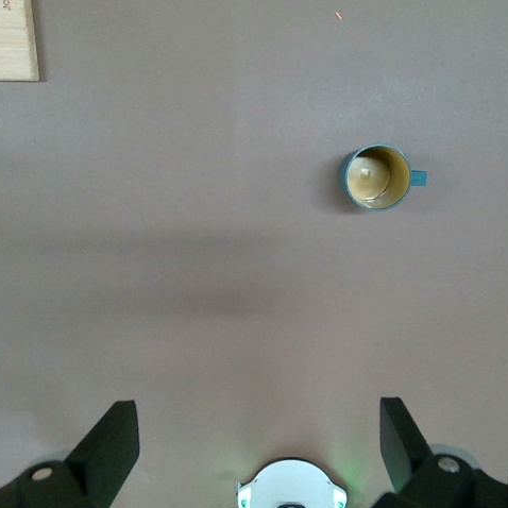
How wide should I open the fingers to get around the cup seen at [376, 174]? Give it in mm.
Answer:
Just about 100 mm.
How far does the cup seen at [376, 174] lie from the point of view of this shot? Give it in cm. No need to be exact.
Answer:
60 cm.
